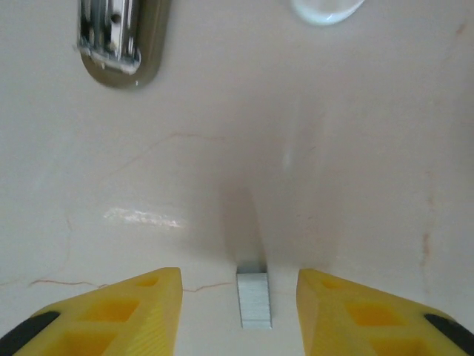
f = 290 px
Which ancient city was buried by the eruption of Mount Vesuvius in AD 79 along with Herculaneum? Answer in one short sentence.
Pompeii was buried along with Herculaneum.
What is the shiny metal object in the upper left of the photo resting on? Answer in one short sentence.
It is resting on a pale, glossy surface with thin reddish-brown veins.
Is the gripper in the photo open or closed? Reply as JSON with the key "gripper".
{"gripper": "open"}
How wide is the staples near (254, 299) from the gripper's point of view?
I'd say 1.2 centimeters.
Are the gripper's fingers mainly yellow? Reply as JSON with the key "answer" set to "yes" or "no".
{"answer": "yes"}
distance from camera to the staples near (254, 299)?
The staples near (254, 299) sits about 12.2 centimeters away.
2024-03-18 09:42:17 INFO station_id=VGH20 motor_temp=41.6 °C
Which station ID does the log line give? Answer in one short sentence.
The station ID is VGH20.
